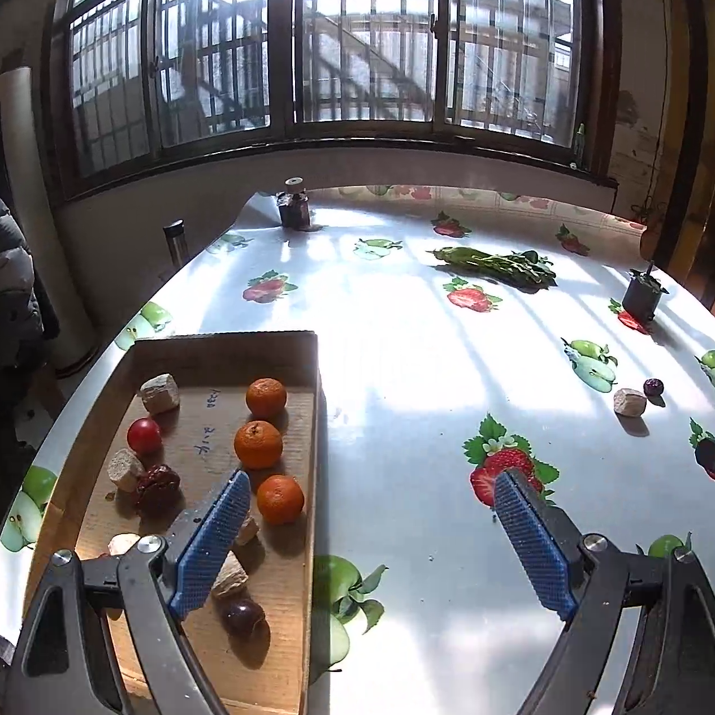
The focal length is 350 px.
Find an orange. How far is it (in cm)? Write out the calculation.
Pixel: (259, 445)
Opposite edges: (258, 420), (258, 471)
Size in the image = 471 - 420 = 51 px
Physical size ~ 3.6 cm
Distance = focal length * physical size / size in the image = 350 * 3.6 / 51 = 24.7 cm
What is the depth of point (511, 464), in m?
0.248
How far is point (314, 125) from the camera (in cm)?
111.3
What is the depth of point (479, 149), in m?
1.029
